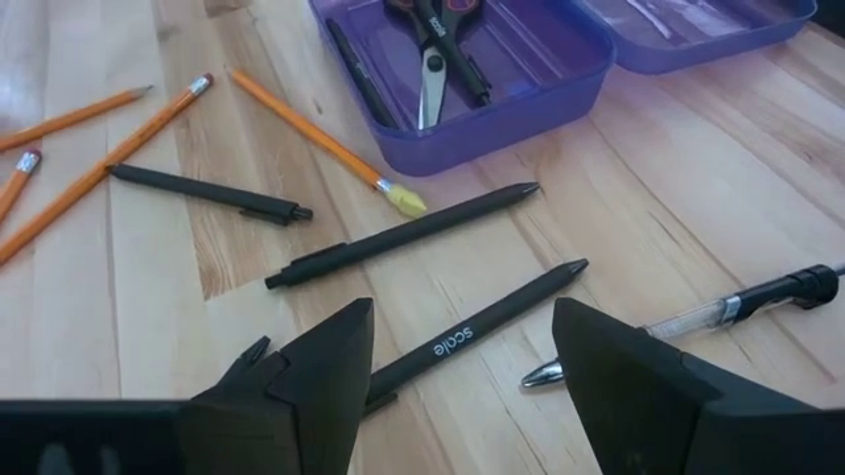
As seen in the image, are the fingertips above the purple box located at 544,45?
No.
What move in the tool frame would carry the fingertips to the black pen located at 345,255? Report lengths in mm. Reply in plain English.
The gripper should go 50 mm to the left, 25 mm down and 98 mm forward.
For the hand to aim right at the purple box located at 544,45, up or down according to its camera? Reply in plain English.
Nudge it up.
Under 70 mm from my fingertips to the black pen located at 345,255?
No.
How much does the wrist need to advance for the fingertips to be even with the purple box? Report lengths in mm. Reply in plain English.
211 mm or so.
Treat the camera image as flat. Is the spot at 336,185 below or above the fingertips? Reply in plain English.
The spot at 336,185 appears above the fingertips in the camera image.
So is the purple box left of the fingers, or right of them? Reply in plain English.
The purple box? right.
